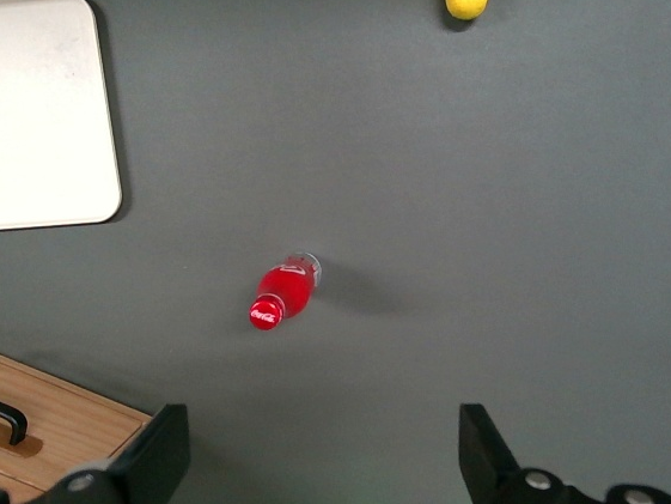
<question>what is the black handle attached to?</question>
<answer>The black handle is on the light wooden piece.</answer>
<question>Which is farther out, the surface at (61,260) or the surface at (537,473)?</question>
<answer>surface at (61,260)</answer>
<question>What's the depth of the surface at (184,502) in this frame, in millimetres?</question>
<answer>644</answer>
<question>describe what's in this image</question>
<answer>A gripper's dark fingers hang over a gray surface with a small red Coca-Cola bottle, a yellow round object, a white flat panel and a wooden piece with a black handle.</answer>
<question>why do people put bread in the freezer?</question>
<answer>Freezing slows mold and staling, so the bread keeps longer.</answer>
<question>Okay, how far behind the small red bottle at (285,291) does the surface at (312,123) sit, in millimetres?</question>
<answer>110</answer>
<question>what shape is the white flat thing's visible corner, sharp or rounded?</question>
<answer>rounded corner</answer>
